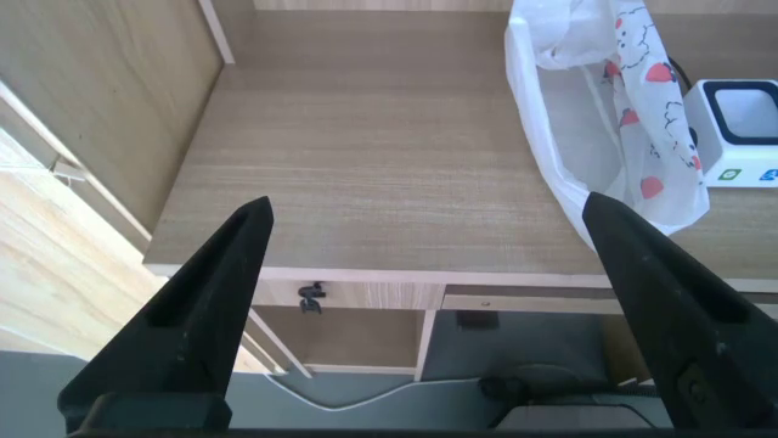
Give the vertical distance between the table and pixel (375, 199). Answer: about 0.0 centimeters
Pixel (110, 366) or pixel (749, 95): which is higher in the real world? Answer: pixel (110, 366)
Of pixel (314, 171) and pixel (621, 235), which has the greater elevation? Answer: pixel (621, 235)
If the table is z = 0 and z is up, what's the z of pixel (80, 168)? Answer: about 9.2 centimeters
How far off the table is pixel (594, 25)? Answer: about 6.9 centimeters
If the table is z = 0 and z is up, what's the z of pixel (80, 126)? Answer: about 11.8 centimeters
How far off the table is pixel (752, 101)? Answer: about 6.6 centimeters
